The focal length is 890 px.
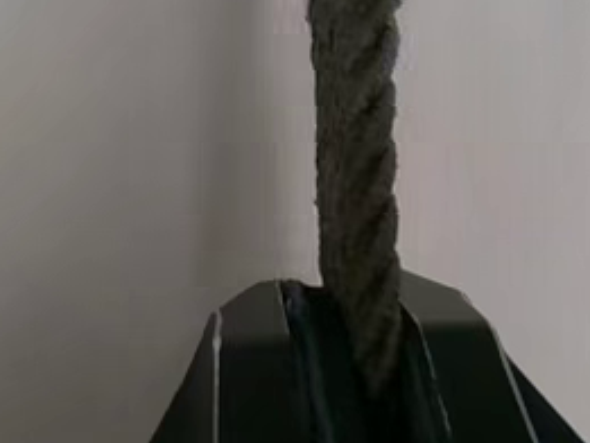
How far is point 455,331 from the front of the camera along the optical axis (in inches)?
2.72

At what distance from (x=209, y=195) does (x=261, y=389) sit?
0.06 meters

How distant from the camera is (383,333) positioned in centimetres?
7.0

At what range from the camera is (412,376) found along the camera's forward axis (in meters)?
0.07

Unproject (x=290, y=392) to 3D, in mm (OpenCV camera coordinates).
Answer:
(0, 12, 64)

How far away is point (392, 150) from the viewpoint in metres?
0.07

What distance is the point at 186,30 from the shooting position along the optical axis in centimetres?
12.2

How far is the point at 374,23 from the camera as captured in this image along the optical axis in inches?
2.84

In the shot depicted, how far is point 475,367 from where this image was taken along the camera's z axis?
6.6 cm

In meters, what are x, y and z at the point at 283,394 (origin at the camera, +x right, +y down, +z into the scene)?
(-0.001, 0.012, 0.063)

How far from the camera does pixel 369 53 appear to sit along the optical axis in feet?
0.23

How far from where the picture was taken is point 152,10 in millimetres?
122

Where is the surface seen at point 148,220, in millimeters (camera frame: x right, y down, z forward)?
(-19, 0, 114)

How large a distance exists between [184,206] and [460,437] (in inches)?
2.43

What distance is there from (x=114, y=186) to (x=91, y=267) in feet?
0.04

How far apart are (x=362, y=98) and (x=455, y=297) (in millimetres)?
18
